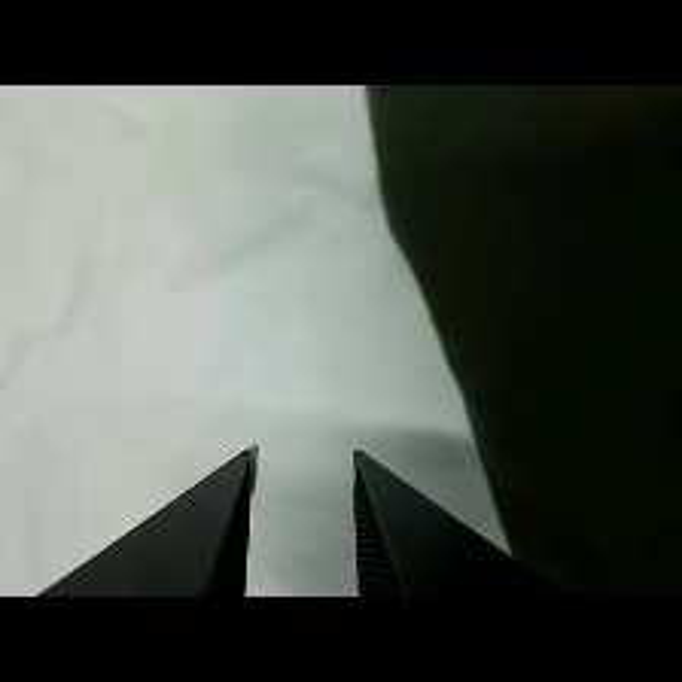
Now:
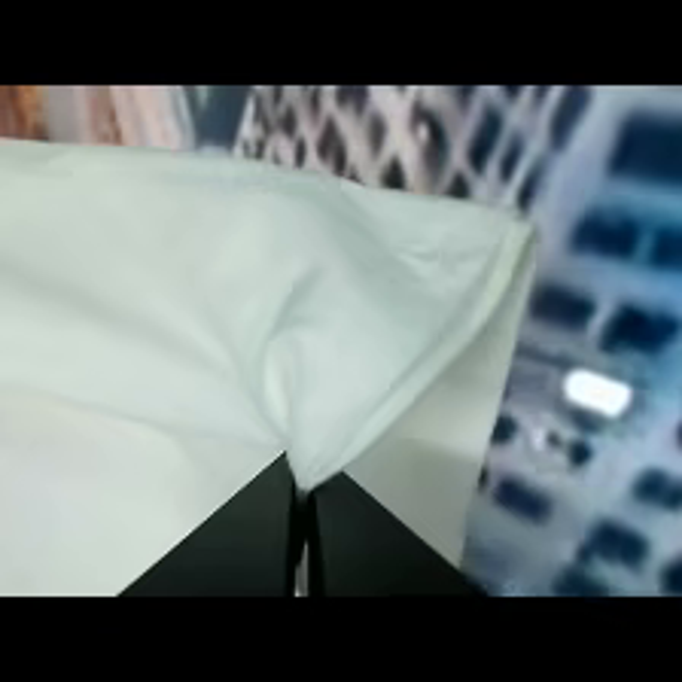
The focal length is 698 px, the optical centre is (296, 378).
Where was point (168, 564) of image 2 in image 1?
on the gripper
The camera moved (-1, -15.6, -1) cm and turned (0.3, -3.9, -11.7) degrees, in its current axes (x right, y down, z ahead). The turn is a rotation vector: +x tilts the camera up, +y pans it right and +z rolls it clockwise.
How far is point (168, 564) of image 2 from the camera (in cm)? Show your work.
Match in image 1: it moves with the camera, so can't triangulate
Depth ≈ 14.8 cm
